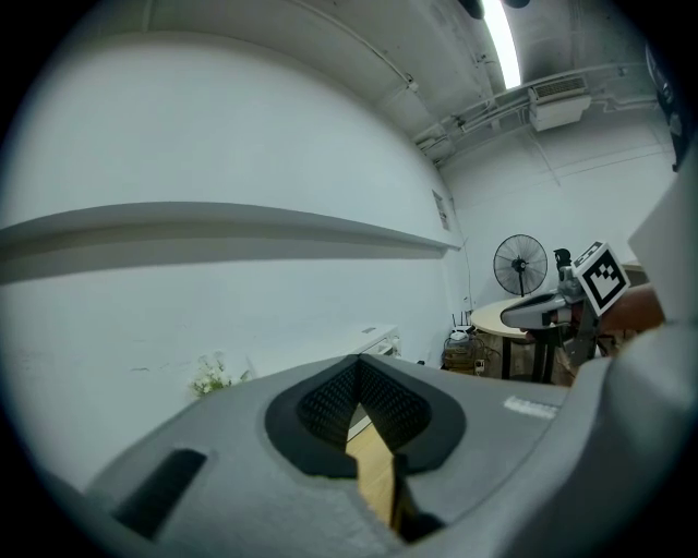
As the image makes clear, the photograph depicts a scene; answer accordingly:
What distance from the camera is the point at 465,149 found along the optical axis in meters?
2.093

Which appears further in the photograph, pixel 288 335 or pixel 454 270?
pixel 454 270

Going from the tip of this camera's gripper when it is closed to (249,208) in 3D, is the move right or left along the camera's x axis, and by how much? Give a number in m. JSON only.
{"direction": "left", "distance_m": 0.376}

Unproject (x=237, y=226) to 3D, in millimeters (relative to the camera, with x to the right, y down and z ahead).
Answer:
(-475, -208, 579)

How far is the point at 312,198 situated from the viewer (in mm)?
654

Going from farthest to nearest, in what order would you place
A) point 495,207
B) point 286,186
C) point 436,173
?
point 436,173
point 495,207
point 286,186

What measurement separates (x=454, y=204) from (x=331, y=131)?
8.203ft

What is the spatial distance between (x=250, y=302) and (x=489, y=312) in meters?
1.699

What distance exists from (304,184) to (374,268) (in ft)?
2.179

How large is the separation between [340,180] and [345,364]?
2.912 ft

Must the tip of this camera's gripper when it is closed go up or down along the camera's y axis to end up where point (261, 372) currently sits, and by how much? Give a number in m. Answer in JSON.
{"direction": "down", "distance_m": 0.170}

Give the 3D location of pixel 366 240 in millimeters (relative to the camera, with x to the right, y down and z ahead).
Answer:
(92, -244, 1084)

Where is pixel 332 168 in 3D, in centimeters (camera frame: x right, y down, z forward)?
(-10.9, -56.1, 75.9)

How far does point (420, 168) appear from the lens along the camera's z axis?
5.716 feet

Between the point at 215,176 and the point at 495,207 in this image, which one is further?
the point at 495,207

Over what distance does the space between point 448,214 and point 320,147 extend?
2172 mm

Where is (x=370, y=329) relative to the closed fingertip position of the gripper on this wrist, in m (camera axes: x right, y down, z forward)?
(0.048, 0.122, 0.417)

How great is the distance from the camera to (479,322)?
102.6cm

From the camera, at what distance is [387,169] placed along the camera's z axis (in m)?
1.155

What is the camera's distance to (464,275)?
2.322 metres

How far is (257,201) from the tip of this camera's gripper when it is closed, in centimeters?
60.8

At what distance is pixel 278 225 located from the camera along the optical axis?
2.274ft

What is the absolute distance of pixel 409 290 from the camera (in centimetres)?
133.4

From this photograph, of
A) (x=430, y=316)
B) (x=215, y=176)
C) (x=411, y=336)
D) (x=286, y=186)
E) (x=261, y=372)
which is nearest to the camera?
(x=261, y=372)

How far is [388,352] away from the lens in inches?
18.91

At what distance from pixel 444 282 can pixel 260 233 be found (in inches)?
80.24
